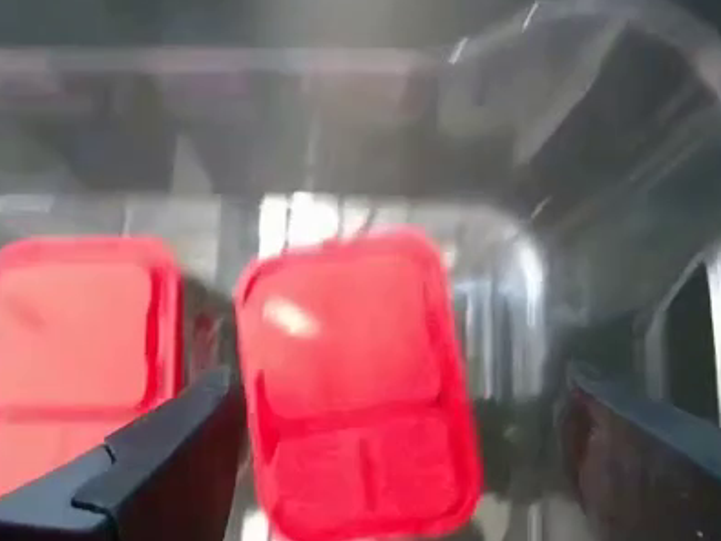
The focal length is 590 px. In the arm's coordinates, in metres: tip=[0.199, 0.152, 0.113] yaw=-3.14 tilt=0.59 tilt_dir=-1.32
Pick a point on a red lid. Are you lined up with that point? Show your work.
Red lid: at (360, 410)
Where the gripper would land: (404, 402)
Gap right in the image ≈ -0.010 m
Gap up in the image ≈ -0.002 m
Image right, in the arm's axes = (cos(yaw), sin(yaw)) = (cos(-3.14), sin(-3.14)) = (-1.000, -0.002)
Image up, in the arm's axes = (-sin(yaw), cos(yaw)) = (0.002, -1.000)
Move = gap right × image right + gap up × image up = -0.010 × (-1.000, -0.002) + (-0.002) × (0.002, -1.000) = (0.010, 0.002) m
Target = tip + move = (0.199, 0.152) + (0.010, 0.002) = (0.209, 0.154) m
Distance to move = √(0.010² + 0.002²) = 0.010 m
Lined up (within 0.02 m)? 0.010 < 0.02, so yes
